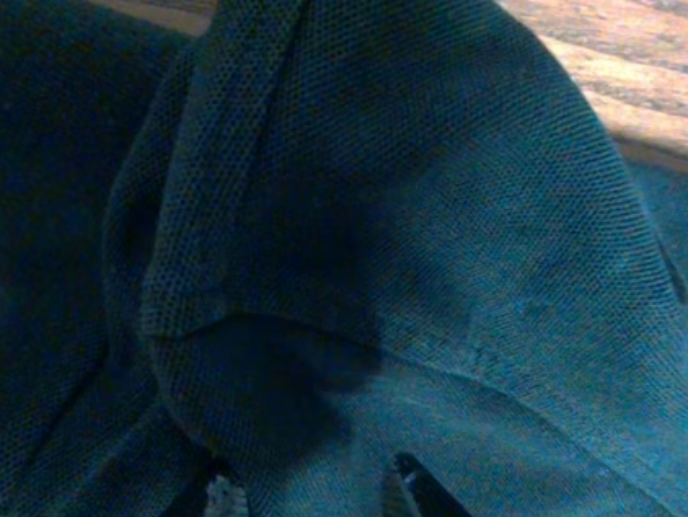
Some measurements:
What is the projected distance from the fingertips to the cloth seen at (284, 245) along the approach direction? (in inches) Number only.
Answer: 0.9
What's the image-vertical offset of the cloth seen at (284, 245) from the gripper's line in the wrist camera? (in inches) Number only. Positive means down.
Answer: -1.4
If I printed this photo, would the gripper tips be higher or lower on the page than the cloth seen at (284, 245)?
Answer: lower
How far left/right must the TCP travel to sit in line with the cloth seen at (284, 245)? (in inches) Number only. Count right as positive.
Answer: -0.2
